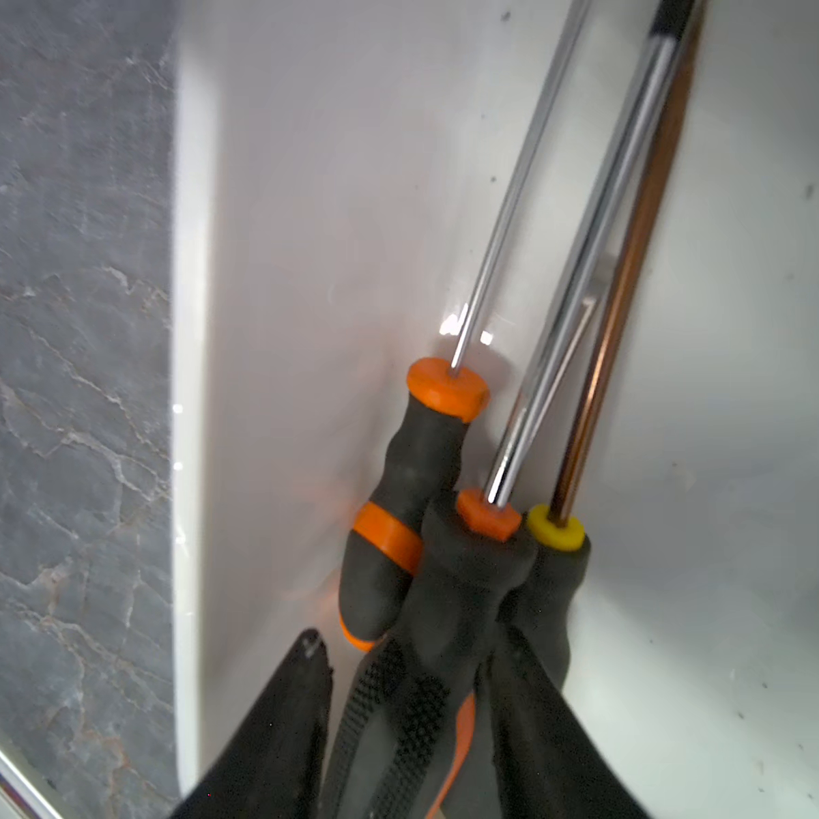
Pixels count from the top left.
Q: Q: in the gripper's frame, how should the end effector translate to align with the screwdriver seen at (450, 390)?
A: 0.010 m to the right, 0.043 m up
Q: if the hand moves 0.06 m straight ahead, does it still fall short of the screwdriver seen at (450, 390)
A: No
